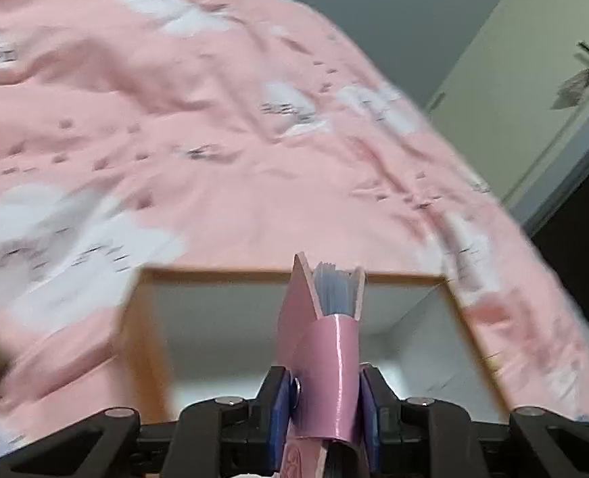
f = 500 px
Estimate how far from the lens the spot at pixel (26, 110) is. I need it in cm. 54.6 cm
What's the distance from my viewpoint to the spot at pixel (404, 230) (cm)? 69.9 cm
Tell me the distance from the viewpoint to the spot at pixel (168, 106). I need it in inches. 27.9 in
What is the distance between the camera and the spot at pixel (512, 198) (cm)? 222.3 cm
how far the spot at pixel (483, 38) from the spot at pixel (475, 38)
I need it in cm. 6.7 cm
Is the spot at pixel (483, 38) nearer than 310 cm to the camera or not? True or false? true
